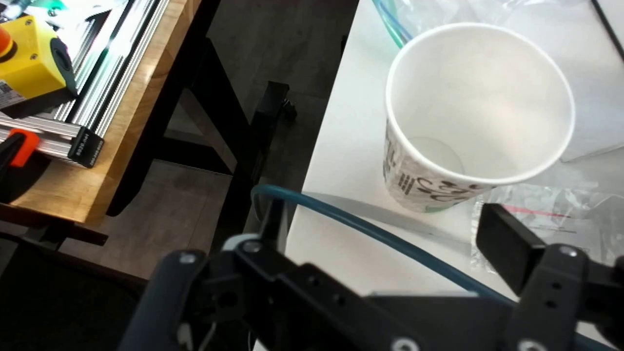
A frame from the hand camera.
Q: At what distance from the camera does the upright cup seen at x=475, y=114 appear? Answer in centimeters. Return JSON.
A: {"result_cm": 23.5}
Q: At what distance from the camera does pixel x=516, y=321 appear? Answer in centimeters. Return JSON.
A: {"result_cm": 7.6}
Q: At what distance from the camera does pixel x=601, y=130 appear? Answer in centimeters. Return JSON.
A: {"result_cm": 28.4}
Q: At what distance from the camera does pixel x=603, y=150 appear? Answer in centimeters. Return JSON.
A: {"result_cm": 27.7}
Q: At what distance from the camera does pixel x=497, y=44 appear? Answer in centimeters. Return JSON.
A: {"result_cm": 18.9}
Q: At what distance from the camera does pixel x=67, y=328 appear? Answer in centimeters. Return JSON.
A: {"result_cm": 100.3}
